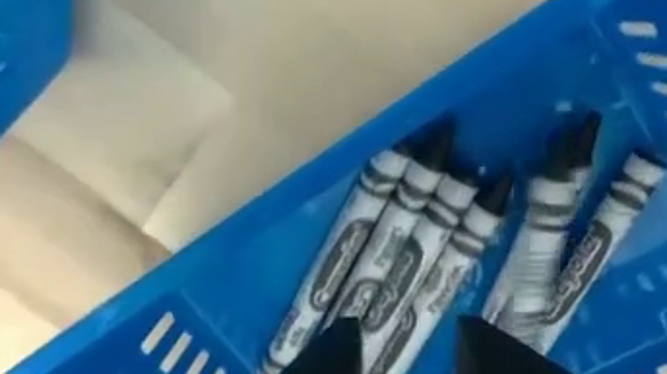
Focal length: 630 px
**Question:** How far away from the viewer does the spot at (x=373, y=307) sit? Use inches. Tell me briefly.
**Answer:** 6.1 inches, roughly.

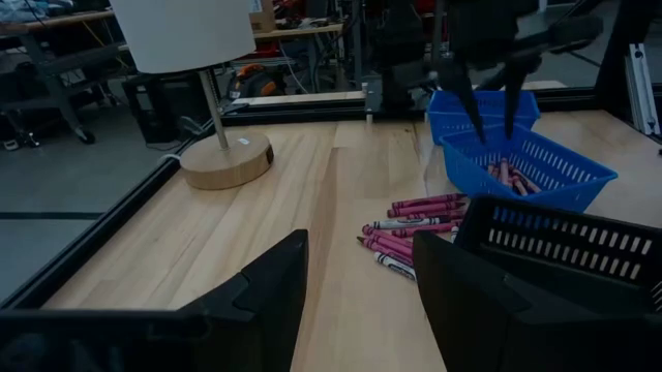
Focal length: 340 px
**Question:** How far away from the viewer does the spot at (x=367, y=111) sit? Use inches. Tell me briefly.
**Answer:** 25.2 inches, roughly.

